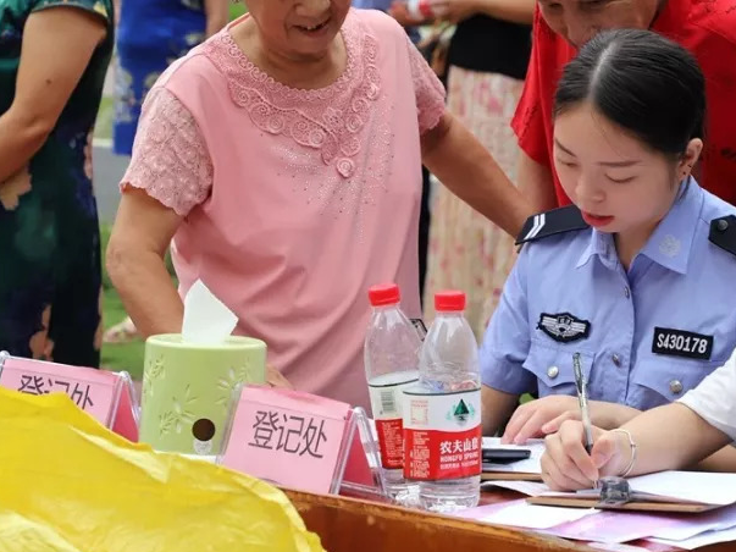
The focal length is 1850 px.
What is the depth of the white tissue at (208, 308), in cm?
233.8
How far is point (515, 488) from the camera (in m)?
2.188
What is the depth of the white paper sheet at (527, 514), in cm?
203.9
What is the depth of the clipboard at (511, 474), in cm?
224.2
